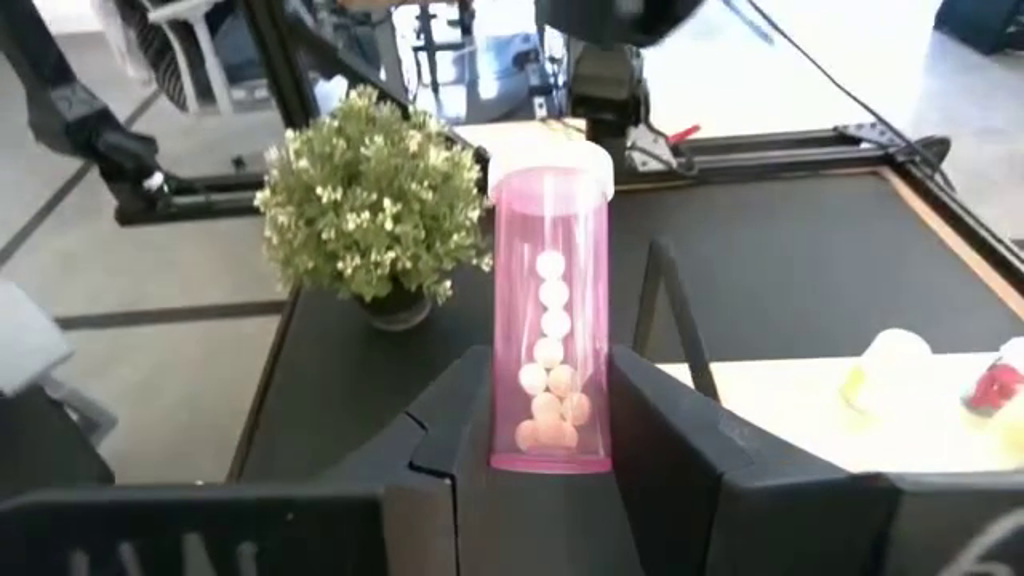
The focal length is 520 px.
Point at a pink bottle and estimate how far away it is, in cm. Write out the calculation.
Pixel: (552, 183)
Edges: (551, 144), (552, 472)
Apparent size = √((552 - 551)² + (472 - 144)²) = 328 px
Actual size ≈ 6.0 cm
Distance = focal length × actual size / apparent size = 520 × 6.0 / 328 = 9.5 cm
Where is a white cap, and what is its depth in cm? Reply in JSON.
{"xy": [578, 154], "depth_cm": 9.9}
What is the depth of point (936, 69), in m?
2.75
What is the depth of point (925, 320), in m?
0.49
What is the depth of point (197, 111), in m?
1.81
